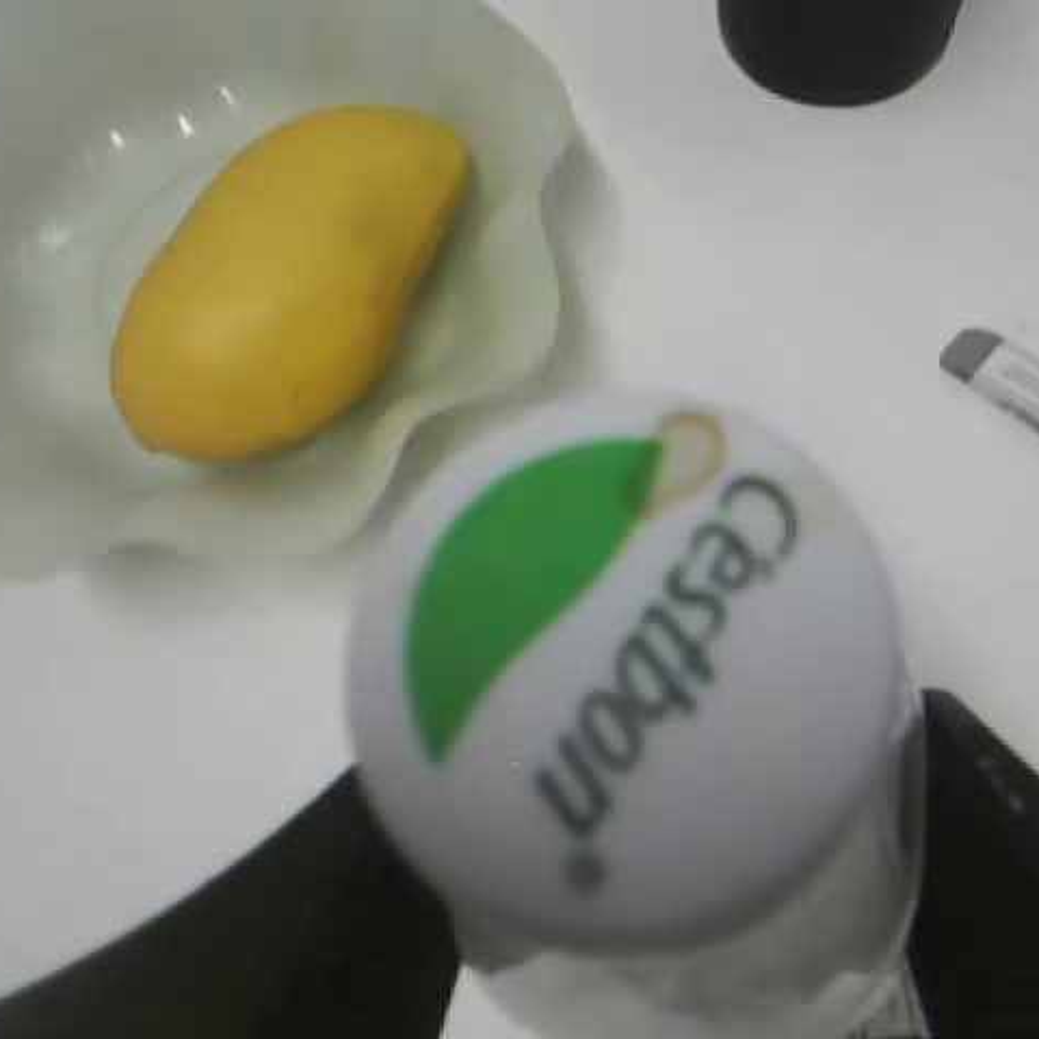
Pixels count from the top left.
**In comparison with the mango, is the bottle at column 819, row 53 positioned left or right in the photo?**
right

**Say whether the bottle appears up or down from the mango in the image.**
up

